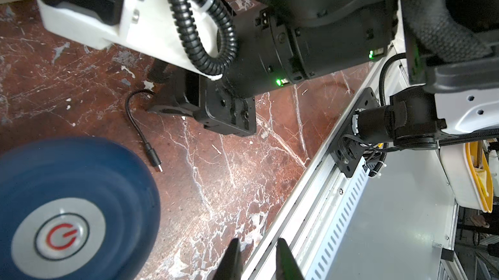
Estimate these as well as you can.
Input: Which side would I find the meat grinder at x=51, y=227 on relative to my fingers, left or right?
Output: left
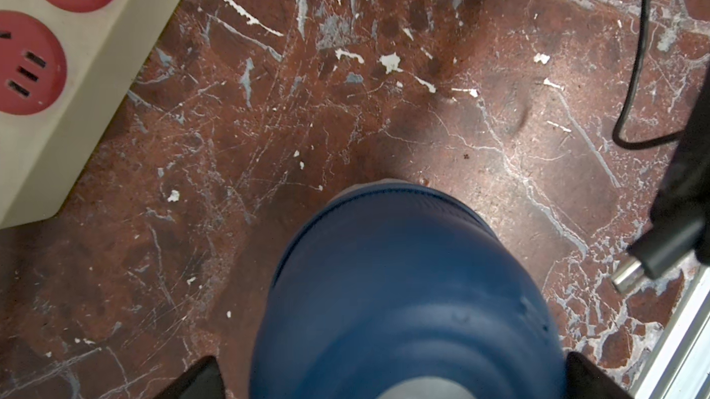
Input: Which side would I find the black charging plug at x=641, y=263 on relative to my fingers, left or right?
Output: right
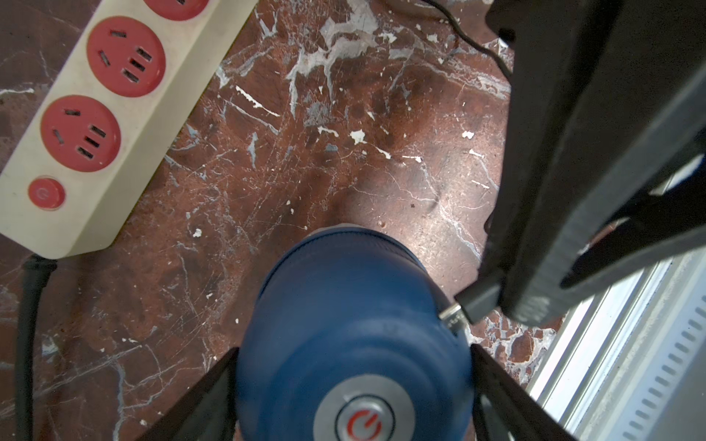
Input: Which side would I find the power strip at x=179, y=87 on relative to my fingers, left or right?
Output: left
